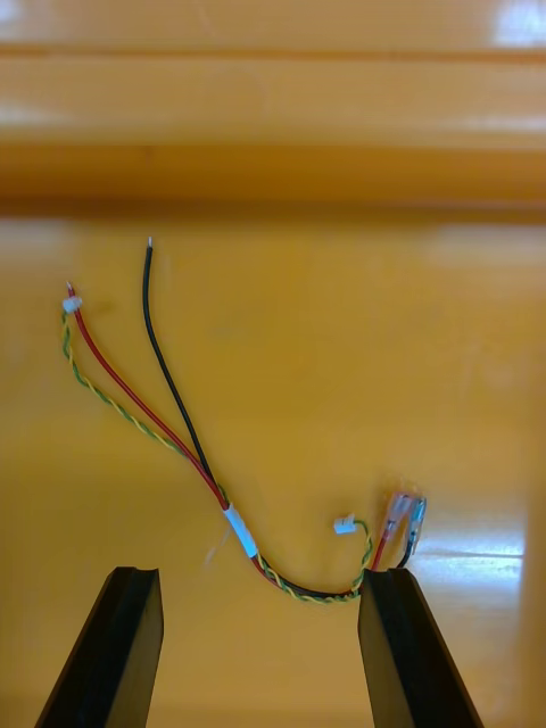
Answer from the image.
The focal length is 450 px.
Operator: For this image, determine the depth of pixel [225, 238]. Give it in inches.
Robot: 5.9 in
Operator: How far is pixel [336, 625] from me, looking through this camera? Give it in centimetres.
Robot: 19.2 cm
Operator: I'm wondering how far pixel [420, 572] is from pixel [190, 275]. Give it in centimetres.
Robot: 15.0 cm
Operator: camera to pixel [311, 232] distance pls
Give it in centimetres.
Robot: 15.0 cm
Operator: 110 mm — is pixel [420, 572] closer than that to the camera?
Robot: no
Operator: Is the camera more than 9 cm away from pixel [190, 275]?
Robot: yes
